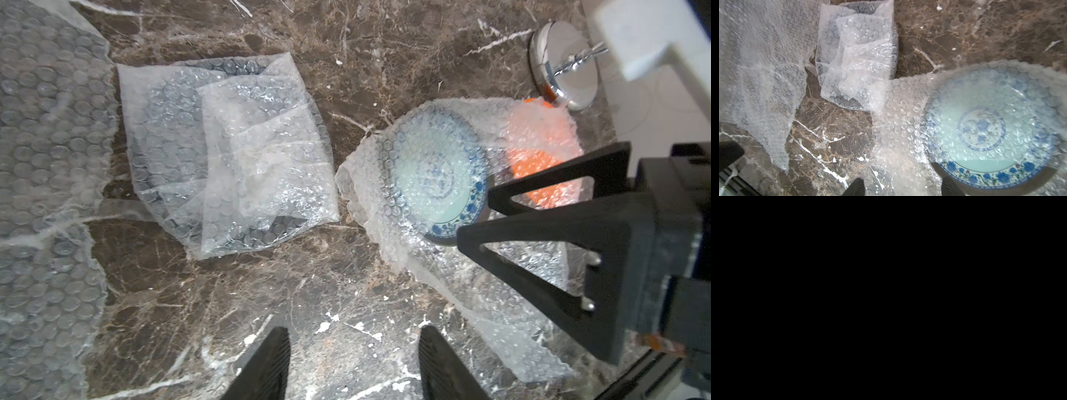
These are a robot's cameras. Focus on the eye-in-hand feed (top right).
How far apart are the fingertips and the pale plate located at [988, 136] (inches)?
About 5.1 in
